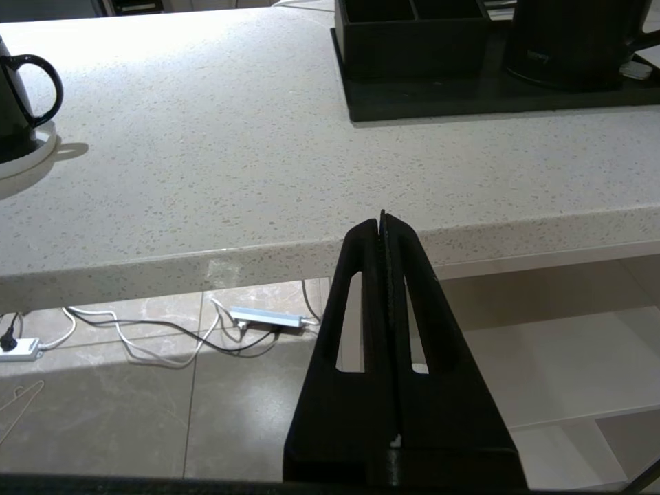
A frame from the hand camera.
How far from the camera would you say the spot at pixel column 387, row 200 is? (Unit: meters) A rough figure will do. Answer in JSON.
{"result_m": 0.35}
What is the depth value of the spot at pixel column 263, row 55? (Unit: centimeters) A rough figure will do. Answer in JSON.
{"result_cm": 58}
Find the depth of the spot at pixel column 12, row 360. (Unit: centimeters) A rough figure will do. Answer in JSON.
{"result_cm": 131}
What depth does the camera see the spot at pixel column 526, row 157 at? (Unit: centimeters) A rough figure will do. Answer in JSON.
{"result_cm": 38}
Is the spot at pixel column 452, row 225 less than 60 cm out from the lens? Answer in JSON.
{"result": true}
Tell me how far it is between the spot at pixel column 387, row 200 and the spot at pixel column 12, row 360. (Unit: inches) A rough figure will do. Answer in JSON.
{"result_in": 56}
